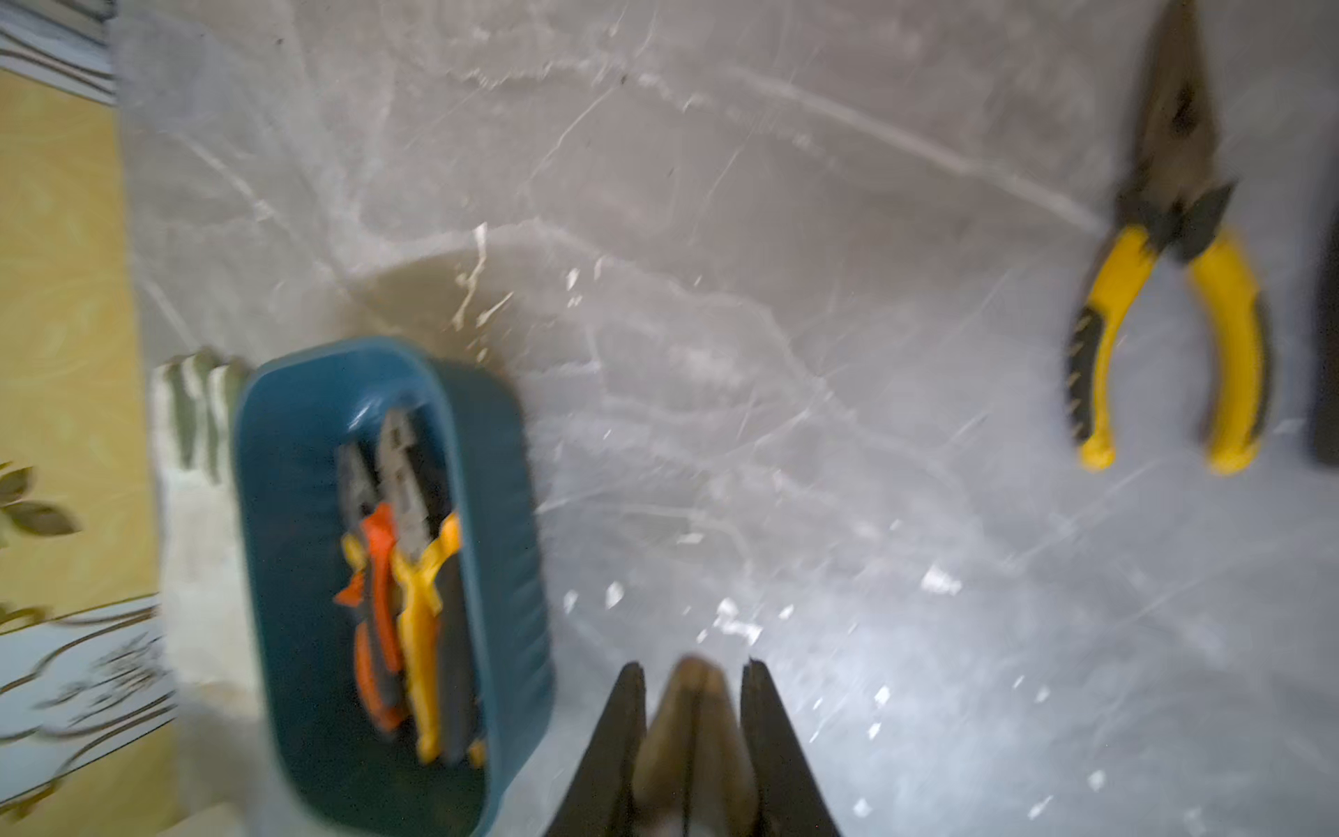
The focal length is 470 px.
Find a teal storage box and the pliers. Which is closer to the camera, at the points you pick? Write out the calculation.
Teal storage box: at (318, 399), depth ≈ 28.4 cm
Pliers: at (1174, 201), depth ≈ 17.3 cm
Depths: 17.3 < 28.4
Closer: pliers
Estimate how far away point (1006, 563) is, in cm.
20.6
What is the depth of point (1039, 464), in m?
0.200
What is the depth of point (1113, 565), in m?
0.194
